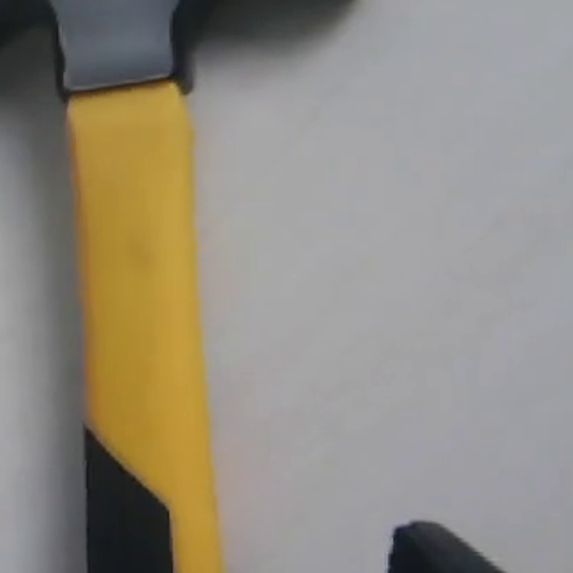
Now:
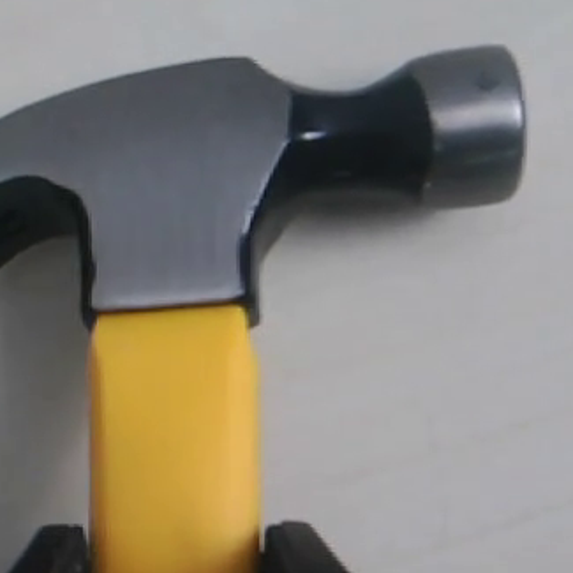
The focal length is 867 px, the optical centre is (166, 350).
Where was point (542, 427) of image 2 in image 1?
[241, 118]
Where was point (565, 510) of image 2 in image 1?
[285, 170]
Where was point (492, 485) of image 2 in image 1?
[228, 178]
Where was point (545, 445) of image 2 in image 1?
[249, 129]
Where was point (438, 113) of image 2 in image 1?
out of view
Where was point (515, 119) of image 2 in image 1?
out of view
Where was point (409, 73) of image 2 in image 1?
out of view
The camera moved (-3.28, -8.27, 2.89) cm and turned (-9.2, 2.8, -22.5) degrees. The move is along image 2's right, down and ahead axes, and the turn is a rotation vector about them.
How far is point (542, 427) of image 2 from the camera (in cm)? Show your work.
Match in image 1: (241, 118)
Lens distortion: small
Without the rotation = (241, 118) rotated by (9.2, -2.8, 22.5) degrees = (317, 8)
Shift in y = 8 - 427 = -419 px
Pixels from centre = 8 - 350 = -342 px
Depth = (focal length * move down - pixels from centre * move ahead) / shift = (867 * (-8.27) - (-342) * 2.89) / (-419) = (-7170.09 - (-988.38)) / (-419) = -6181.71 / (-419) = 14.8 cm
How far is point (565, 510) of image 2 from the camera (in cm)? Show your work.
Match in image 1: (285, 170)
Lens distortion: small
Without the rotation = (285, 170) rotated by (9.2, -2.8, 22.5) degrees = (337, 79)
Shift in y = 79 - 510 = -431 px
Pixels from centre = 79 - 350 = -271 px
Depth = (focal length * move down - pixels from centre * move ahead) / shift = (867 * (-8.27) - (-271) * 2.89) / (-431) = (-7170.09 - (-783.19)) / (-431) = -6386.9 / (-431) = 14.8 cm
